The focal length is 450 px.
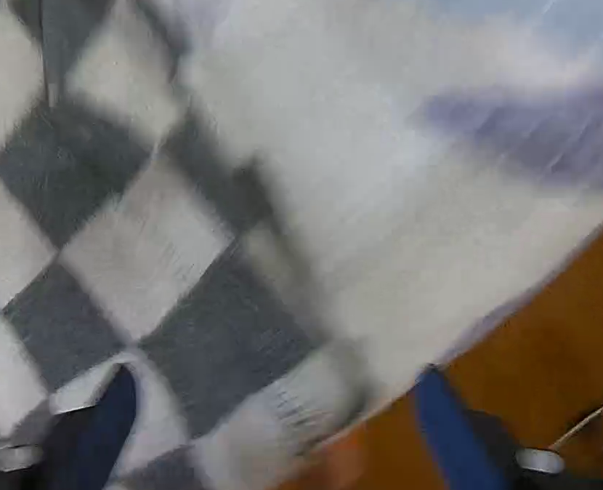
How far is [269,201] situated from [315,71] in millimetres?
66

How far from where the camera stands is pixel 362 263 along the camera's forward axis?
0.717 ft

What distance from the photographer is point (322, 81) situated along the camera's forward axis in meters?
0.20

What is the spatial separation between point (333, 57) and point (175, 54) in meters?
0.07

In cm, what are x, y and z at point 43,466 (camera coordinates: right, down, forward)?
(-5.0, 4.4, 7.0)

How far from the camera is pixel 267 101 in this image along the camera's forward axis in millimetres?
203

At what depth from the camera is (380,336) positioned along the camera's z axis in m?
0.23

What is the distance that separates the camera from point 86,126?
169 mm

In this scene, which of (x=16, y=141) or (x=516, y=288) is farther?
(x=516, y=288)

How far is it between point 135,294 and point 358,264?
0.11 meters

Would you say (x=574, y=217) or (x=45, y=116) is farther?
(x=574, y=217)

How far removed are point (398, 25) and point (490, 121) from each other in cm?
6.5

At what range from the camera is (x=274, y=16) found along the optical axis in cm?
19.4

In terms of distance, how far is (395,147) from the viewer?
0.684 feet

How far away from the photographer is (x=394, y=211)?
0.21 meters

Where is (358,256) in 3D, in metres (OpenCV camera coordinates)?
(0.028, 0.006, 0.218)
